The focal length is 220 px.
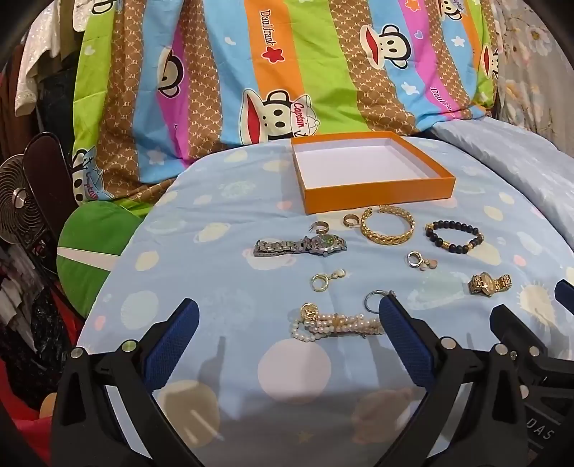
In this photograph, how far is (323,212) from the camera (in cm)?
24.5

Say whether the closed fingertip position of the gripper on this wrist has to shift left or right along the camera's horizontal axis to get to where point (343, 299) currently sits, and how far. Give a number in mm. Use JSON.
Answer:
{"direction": "right", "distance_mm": 43}

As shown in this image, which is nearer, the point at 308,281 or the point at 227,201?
the point at 308,281

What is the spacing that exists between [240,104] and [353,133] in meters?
0.332

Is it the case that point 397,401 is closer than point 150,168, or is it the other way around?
point 397,401

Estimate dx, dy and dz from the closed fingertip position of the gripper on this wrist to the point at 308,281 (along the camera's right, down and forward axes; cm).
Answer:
(1.8, 0.4, 4.5)

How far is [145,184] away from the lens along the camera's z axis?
0.516 m

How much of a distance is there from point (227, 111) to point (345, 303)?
58.3cm

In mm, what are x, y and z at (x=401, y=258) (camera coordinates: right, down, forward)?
(103, 22, 178)

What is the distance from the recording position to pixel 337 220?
0.762ft

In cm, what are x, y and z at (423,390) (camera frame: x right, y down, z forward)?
(8.5, 9.8, 9.1)

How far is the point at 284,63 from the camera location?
0.496 metres

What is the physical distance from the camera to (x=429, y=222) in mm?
207

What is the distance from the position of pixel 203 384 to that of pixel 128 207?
1.771 feet

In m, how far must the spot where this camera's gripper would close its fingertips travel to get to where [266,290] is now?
0.047

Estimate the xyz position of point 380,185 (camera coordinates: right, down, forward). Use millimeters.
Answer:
(103, -53, 225)

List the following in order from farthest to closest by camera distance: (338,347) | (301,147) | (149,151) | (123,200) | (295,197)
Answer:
1. (149,151)
2. (123,200)
3. (301,147)
4. (295,197)
5. (338,347)

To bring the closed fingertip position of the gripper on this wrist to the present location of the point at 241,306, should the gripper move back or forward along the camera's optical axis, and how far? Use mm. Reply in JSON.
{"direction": "forward", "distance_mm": 34}

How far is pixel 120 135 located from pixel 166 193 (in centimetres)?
31.0

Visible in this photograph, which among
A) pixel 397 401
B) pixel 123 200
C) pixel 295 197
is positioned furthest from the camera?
pixel 123 200

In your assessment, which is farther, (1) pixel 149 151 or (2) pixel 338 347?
(1) pixel 149 151

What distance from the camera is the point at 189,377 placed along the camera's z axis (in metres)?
0.119

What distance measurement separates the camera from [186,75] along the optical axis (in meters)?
0.524

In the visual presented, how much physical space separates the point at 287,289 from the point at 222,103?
1.890ft

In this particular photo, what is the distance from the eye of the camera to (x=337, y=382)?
4.33 inches

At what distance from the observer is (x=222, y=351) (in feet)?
0.443

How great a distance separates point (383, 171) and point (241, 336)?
0.974 ft
